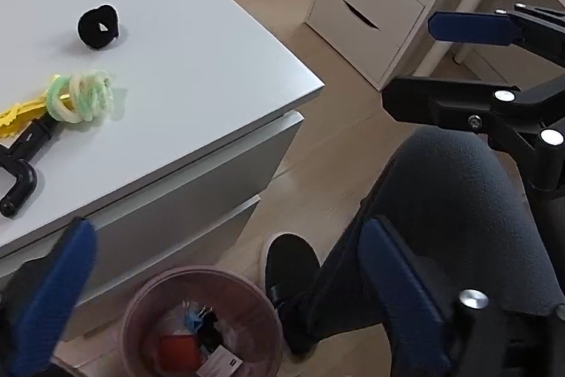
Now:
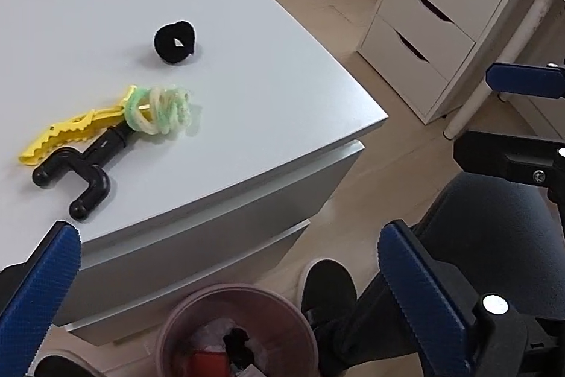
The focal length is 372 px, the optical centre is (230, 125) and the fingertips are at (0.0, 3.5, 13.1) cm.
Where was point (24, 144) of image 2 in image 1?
out of view
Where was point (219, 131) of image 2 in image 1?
[148, 112]
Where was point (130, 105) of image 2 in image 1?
[51, 95]
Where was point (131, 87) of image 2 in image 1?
[54, 76]
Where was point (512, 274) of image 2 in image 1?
[474, 239]
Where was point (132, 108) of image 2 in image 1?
[53, 98]
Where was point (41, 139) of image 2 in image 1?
out of view
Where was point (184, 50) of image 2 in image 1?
[109, 34]
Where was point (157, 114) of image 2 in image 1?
[78, 102]
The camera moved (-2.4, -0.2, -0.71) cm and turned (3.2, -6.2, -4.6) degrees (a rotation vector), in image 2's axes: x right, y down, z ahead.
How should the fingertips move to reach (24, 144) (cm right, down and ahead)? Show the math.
In image 1: out of view, so can't triangulate
Estimated depth ≈ 24.1 cm
Right of the camera ≈ -15.0 cm
Down from the camera ≈ 1.4 cm
Offset = (right, down, depth) − fingertips = (-15.0, 1.4, 24.1) − (0.0, 3.5, 13.1) = (-15.0, -2.1, 11.0) cm
Between the fingers? no
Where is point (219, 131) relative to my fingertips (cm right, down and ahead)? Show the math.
In image 1: (148, 112)
Lens distortion: too large to triangulate
Estimated depth ≈ 27.6 cm
Right of the camera = (x − centre x) × depth ÷ focal length = (219 − 230) × 27.6 ÷ 372 = -0.8 cm
Down from the camera = (y − centre y) × depth ÷ focal length = (131 − 125) × 27.6 ÷ 372 = 0.4 cm
Offset = (right, down, depth) − fingertips = (-0.8, 0.4, 27.6) − (0.0, 3.5, 13.1) = (-0.8, -3.1, 14.5) cm
Between the fingers? no
